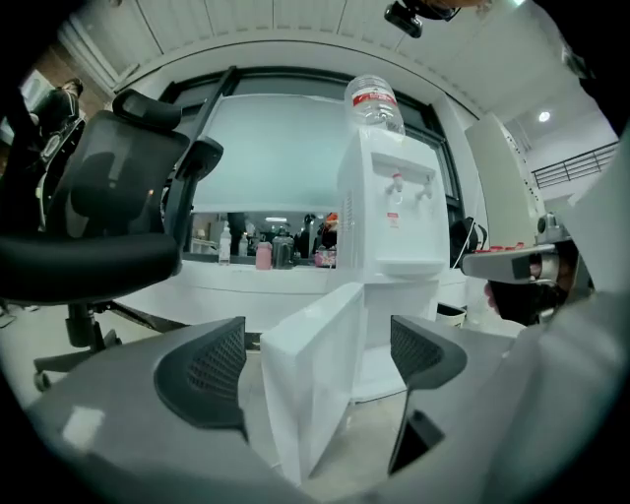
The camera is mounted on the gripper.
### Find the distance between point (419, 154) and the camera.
Looks like 36.4 centimeters.

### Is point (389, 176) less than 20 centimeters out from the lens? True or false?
false

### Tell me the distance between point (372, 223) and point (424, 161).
The distance is about 29.5 centimeters.

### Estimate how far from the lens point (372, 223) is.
It's about 33.7 centimeters away.

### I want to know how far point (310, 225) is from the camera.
Depth: 103.8 centimeters.

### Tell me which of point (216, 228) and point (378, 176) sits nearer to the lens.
Point (378, 176) is closer.

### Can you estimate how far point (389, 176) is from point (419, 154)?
About 14.4 centimeters.

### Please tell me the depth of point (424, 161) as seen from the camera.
About 36.5 centimeters from the camera.

